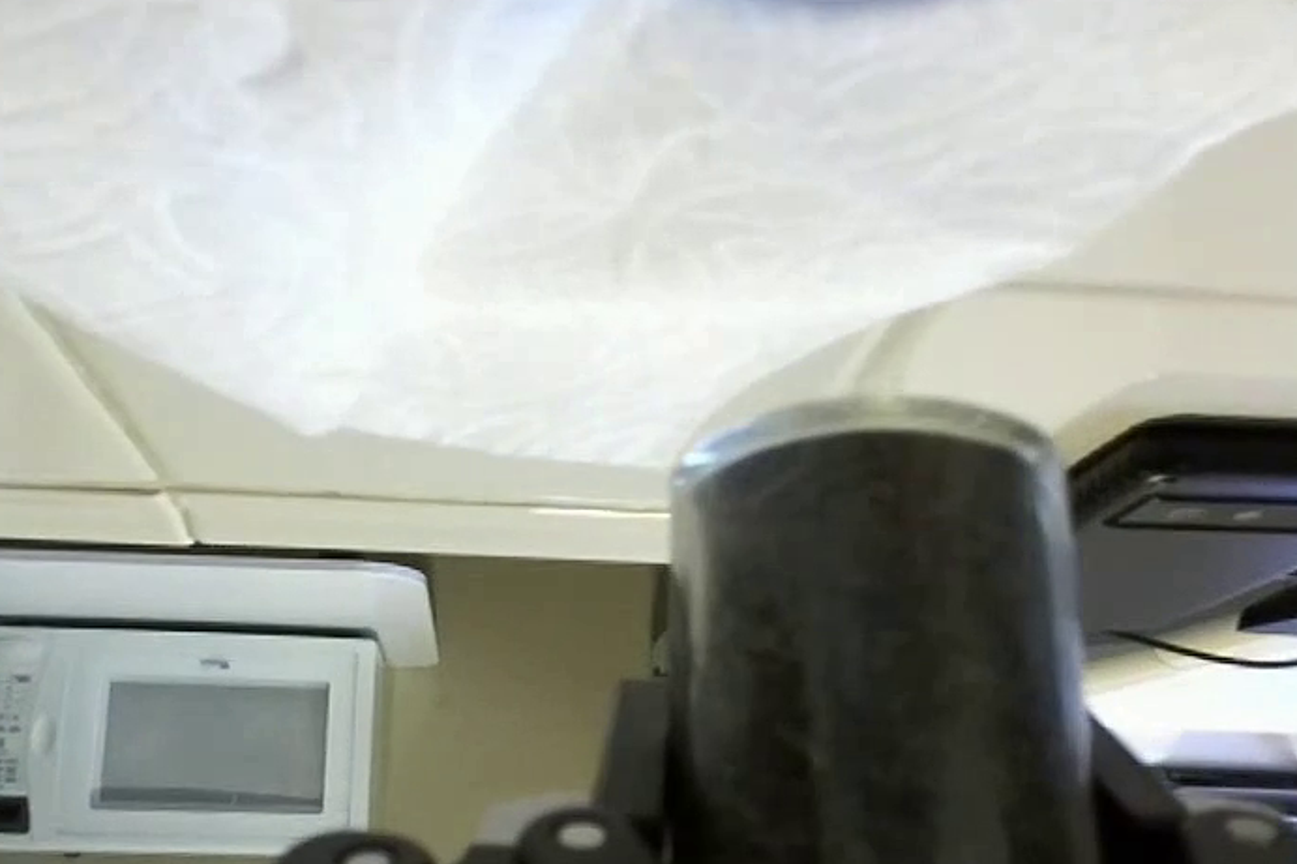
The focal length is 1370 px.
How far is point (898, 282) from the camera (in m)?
0.21
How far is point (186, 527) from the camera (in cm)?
38.6
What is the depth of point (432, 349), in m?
0.24
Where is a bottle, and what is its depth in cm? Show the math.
Location: (891, 701)
Endpoints: (671, 732), (1089, 719)
Span in the image = √((1089 − 671)² + (732 − 719)²) = 418 px
Actual span ≈ 4.1 cm
Depth = focal length × actual span ÷ span in the image = 1370 × 4.1 ÷ 418 = 13.4 cm
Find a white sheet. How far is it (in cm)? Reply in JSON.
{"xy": [220, 156], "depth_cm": 17.1}
